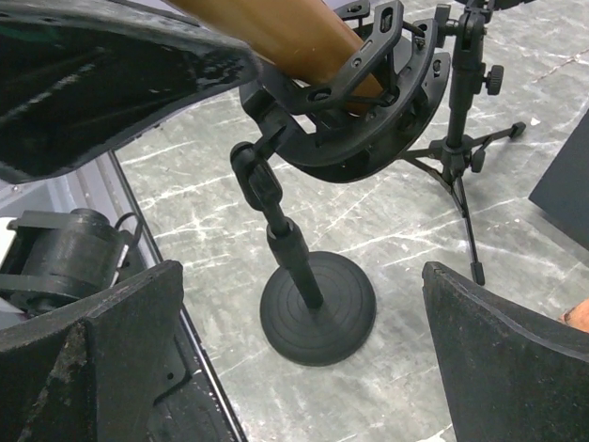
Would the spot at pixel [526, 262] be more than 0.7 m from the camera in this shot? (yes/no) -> no
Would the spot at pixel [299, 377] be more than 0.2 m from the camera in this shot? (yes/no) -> yes
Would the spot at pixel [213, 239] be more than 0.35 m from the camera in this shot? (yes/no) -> yes
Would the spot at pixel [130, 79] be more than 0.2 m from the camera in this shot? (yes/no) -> no
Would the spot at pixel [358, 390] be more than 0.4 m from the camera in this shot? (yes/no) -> no
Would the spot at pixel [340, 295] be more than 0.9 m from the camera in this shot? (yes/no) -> no
